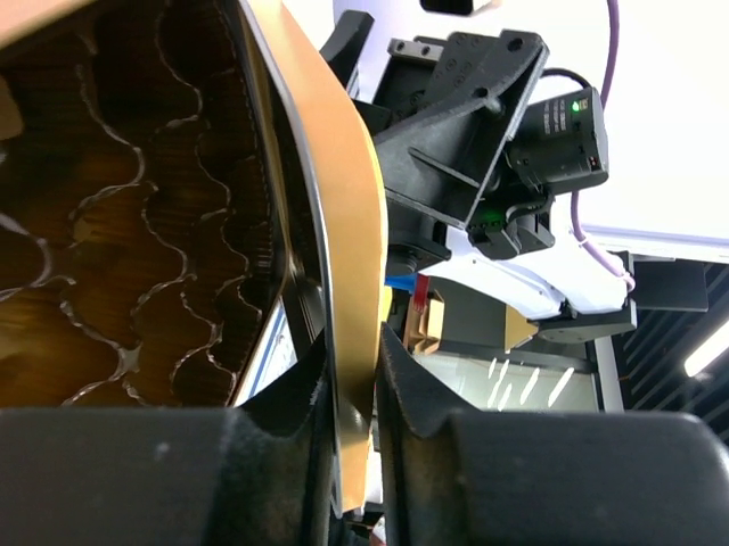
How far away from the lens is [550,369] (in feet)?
16.16

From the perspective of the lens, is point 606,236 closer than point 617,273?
No

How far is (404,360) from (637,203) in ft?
2.79

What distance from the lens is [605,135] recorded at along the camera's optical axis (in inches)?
11.73

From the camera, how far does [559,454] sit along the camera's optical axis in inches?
1.26

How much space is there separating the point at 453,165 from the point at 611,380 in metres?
5.22

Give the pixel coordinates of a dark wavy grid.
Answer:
(127, 205)

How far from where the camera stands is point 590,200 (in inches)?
31.51

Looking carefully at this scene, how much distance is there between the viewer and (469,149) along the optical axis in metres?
0.23

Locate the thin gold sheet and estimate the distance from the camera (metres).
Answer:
(347,262), 0.103 metres

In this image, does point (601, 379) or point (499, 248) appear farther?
point (601, 379)

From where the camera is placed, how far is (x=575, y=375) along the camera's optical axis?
4.89 meters

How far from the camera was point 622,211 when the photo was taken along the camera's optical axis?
2.666ft

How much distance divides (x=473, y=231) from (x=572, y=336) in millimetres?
281

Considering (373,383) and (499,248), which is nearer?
(373,383)

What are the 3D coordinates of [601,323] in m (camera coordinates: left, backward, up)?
(-0.275, -0.518, -0.056)

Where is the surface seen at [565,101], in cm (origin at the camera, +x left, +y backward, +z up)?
(-13.0, -28.8, 11.3)

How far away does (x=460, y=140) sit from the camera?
0.23m

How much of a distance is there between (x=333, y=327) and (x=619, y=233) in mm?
881
